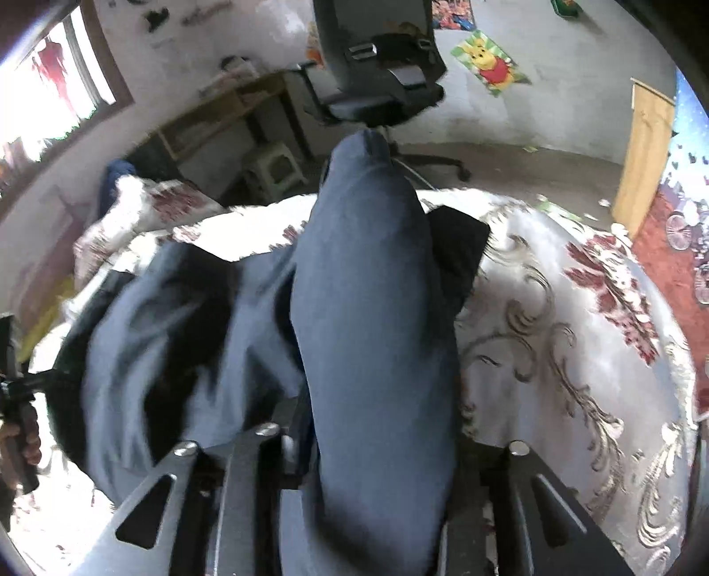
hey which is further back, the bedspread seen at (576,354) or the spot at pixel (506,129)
the spot at pixel (506,129)
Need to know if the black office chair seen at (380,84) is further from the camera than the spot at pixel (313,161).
no
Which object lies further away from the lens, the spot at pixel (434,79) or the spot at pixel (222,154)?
the spot at pixel (222,154)
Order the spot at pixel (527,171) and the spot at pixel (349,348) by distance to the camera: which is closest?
the spot at pixel (349,348)
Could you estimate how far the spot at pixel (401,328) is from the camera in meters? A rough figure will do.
0.08 m
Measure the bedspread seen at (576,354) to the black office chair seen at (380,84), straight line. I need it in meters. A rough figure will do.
0.84 m
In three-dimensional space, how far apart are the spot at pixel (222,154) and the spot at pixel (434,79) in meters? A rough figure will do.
1.25 m
